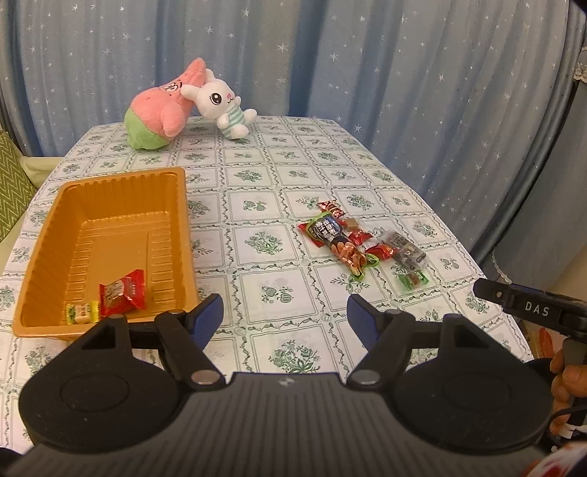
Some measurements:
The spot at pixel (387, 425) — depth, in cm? 4.3 cm.
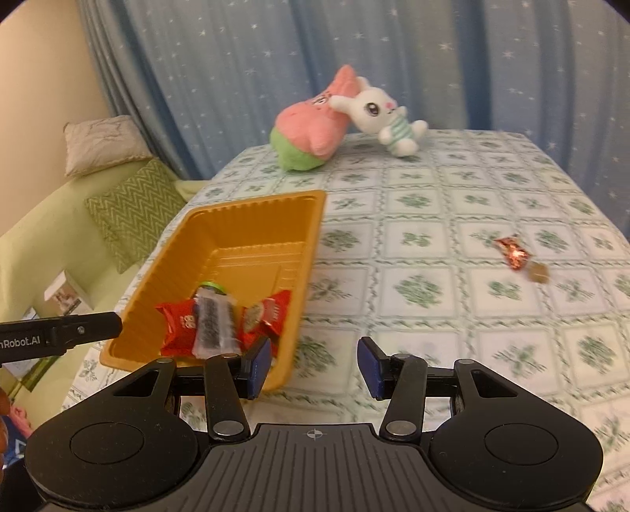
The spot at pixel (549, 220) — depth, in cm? 32.6 cm.
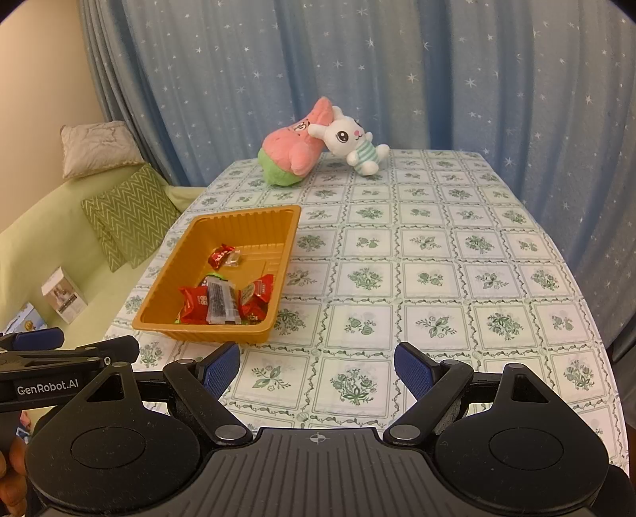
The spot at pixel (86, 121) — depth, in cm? 113.5 cm.
